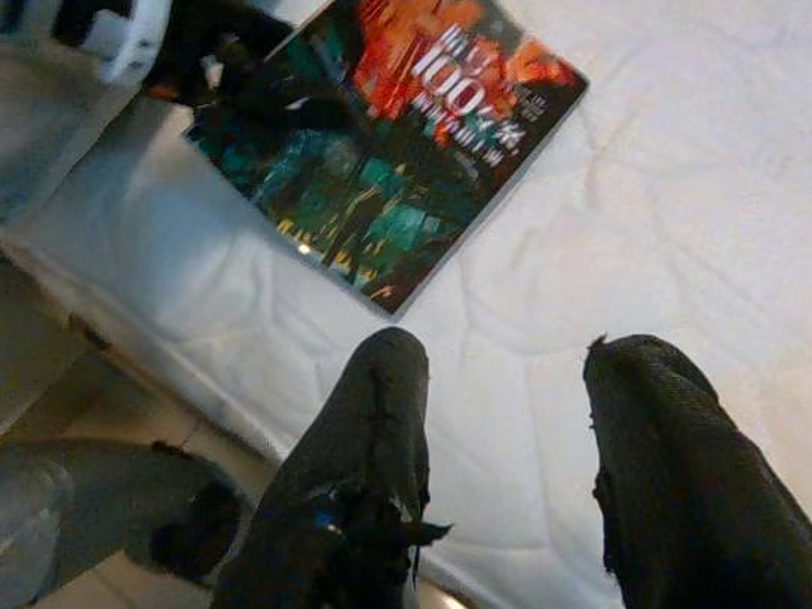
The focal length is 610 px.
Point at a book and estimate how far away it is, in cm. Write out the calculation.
Pixel: (382, 132)
Endpoints: (279, 232), (505, 13)
Size in the image = sqrt((505 - 279)**2 + (232 - 13)**2) = 315 px
Actual size ~ 18.7 cm
Depth = focal length * actual size / size in the image = 610 * 18.7 / 315 = 36.2 cm
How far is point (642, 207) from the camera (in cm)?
32.3
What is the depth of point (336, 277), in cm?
32.1
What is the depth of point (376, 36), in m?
0.338
